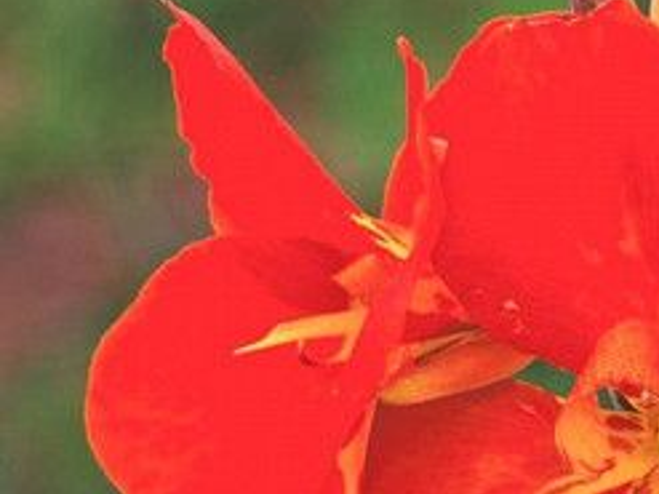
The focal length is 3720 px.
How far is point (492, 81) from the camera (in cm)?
49.6
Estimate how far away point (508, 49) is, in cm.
49.4
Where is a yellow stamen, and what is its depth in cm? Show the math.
Pixel: (316, 332)
Edge pixels: (238, 348), (366, 316)
Span in pixels = sqrt((366 - 238)^2 + (348 - 316)^2) = 132 px
Physical span ≈ 1.9 cm
Distance from the camera = focal length * physical span / span in pixels = 3720 * 1.9 / 132 = 53.5 cm
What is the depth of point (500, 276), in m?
0.508
